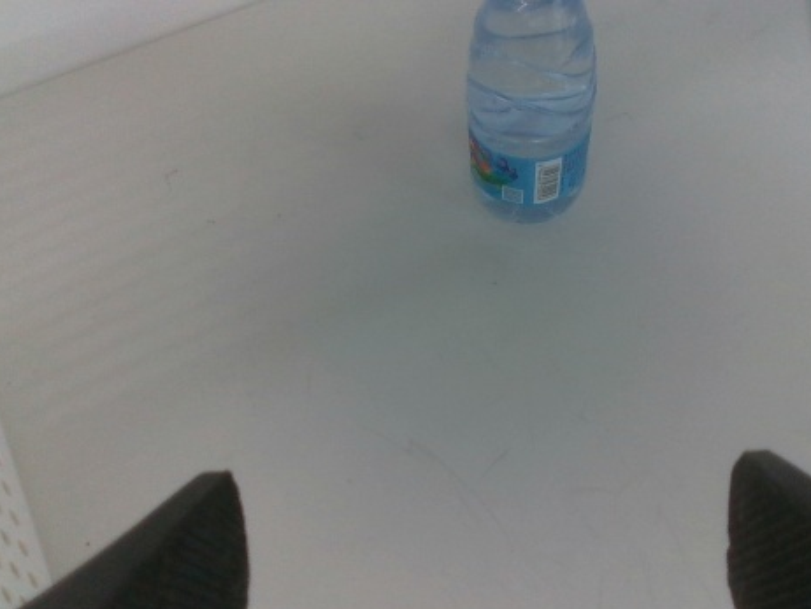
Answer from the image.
Query: State whether the bottle at [532, 106] appears left or right of the gripper.
Result: right
Query: In the gripper's own coordinates, how far up or down is the bottle at [532, 106] from its approach axis (m)? A rough figure will do.
Result: up: 0.03 m
Query: How much more forward travel do the fingers need to be level with the bottle at [532, 106] (m)? A rough figure will do.
Result: 0.28 m
